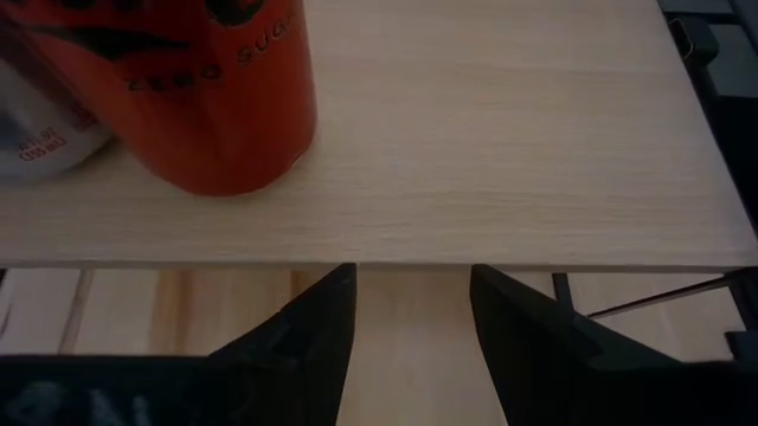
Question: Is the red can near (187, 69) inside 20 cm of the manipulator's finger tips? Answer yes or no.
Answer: yes

